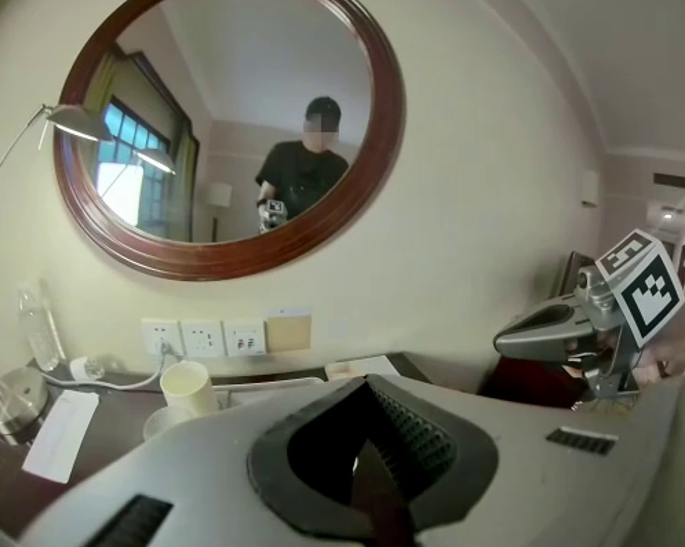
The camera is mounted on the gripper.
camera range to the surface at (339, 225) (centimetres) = 43.3
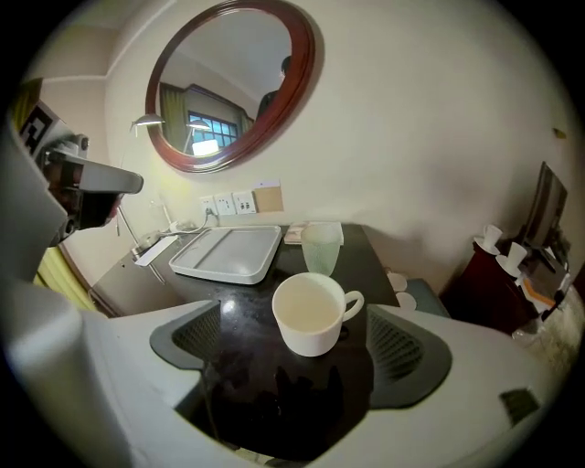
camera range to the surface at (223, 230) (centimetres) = 49.4
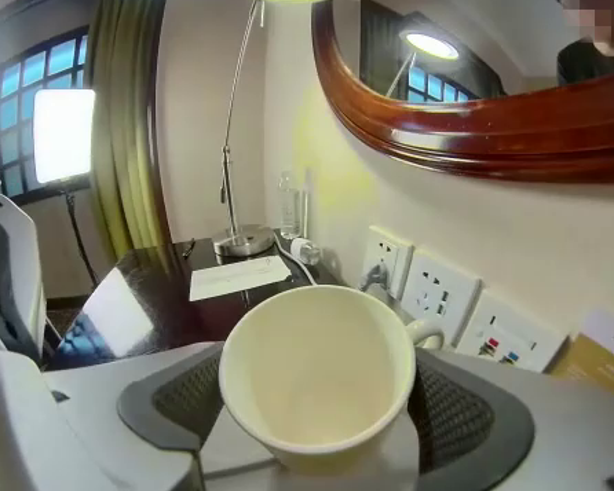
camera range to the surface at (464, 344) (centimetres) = 17.9
